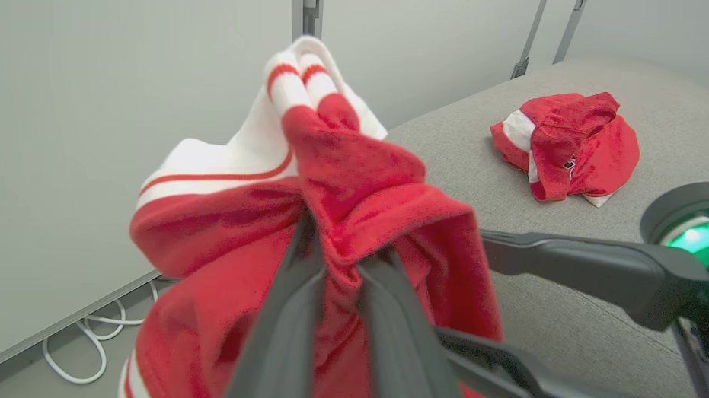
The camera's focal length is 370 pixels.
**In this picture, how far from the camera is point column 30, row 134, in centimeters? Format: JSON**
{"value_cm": 43.3}

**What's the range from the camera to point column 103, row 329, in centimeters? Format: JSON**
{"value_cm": 65.9}

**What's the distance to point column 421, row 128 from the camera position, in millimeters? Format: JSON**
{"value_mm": 609}

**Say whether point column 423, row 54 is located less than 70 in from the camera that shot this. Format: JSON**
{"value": true}

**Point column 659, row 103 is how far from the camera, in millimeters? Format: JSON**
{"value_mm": 721}

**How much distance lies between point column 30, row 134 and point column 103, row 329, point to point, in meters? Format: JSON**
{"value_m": 0.392}

